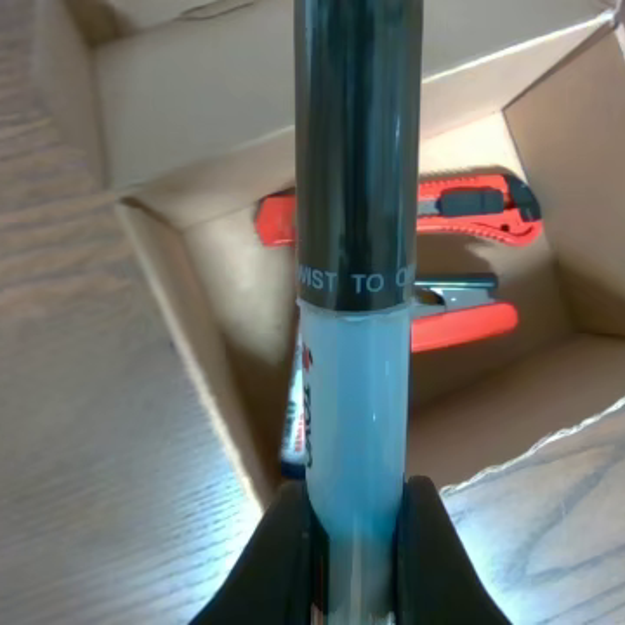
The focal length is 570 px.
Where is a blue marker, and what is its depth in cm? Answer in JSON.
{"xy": [358, 35], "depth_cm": 6.2}
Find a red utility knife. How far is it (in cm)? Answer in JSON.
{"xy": [481, 205], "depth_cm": 29.3}
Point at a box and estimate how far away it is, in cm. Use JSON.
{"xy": [160, 75], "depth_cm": 22.7}
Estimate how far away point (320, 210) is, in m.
0.069
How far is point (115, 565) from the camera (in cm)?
28.4
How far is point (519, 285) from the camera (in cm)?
30.7
